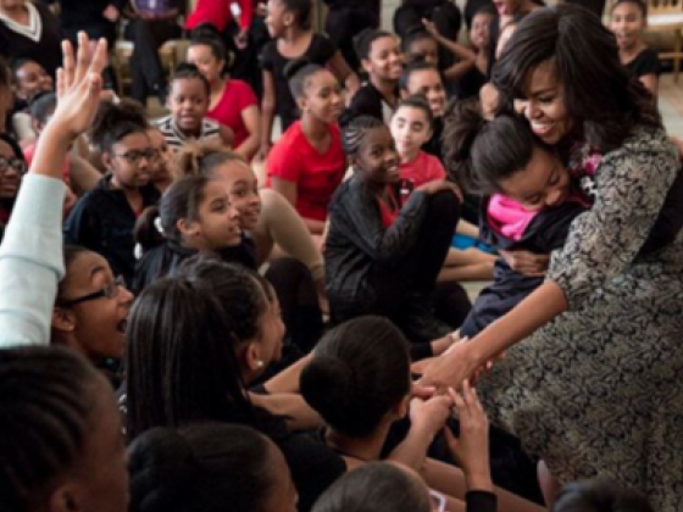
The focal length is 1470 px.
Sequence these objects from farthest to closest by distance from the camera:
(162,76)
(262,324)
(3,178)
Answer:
(162,76) > (3,178) > (262,324)

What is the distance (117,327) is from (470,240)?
3014mm

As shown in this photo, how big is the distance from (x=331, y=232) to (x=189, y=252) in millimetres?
933

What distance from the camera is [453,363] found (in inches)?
103

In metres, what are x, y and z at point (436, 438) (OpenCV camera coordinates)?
(0.20, 0.40, 3.19)

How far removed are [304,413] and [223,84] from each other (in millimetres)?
3967

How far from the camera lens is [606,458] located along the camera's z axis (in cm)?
296

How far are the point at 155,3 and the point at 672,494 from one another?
662 cm

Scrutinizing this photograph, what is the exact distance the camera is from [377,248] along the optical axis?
14.1 ft

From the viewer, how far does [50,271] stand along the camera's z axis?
179 centimetres

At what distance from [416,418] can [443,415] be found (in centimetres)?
5

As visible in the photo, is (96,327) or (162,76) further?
(162,76)

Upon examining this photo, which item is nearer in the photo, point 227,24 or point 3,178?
point 3,178

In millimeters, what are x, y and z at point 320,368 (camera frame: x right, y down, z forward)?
(-37, 194, 2533)

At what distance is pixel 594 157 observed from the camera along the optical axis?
2.84 metres

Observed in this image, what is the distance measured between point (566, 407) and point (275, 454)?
1.18 meters

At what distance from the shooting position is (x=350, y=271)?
174 inches

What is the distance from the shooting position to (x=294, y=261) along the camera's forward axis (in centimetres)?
420

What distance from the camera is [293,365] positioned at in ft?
10.6

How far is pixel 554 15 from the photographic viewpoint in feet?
8.62

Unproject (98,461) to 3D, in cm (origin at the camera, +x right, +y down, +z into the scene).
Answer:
(-23, 19, 140)

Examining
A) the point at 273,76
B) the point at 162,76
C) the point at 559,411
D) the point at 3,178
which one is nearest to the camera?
the point at 559,411

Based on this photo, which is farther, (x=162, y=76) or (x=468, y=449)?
(x=162, y=76)
